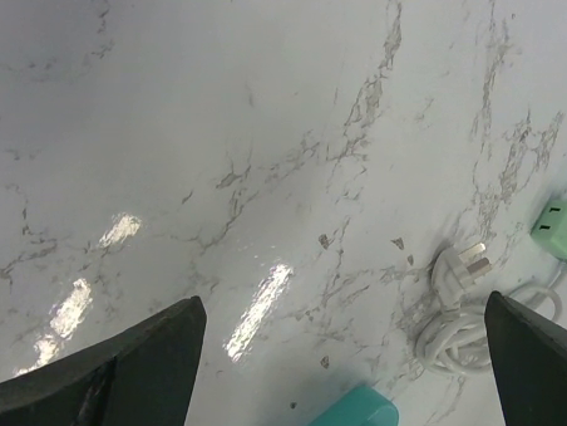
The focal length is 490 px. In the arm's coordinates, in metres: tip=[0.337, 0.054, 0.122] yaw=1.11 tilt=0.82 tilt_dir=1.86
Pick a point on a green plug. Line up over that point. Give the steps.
Green plug: pixel (562, 228)
Going straight down, the gripper lands at: (198, 220)
Error right in the picture ~ 0.301 m
Error up in the picture ~ -0.063 m
Picture right, in the arm's axes = (cos(yaw), sin(yaw)) = (cos(1.11), sin(1.11)) = (0.445, 0.896)
Picture up, in the arm's axes = (-sin(yaw), cos(yaw)) = (-0.896, 0.445)
Move = error right * picture right + error up * picture up = 0.301 * (0.445, 0.896) + (-0.063) * (-0.896, 0.445) = (0.190, 0.242) m
Goal = tip + move = (0.337, 0.054) + (0.190, 0.242) = (0.527, 0.296) m
Length of the move = sqrt(0.190**2 + 0.242**2) = 0.308 m
Lined up before moving (within 0.02 m)? 0.308 >= 0.02, so no
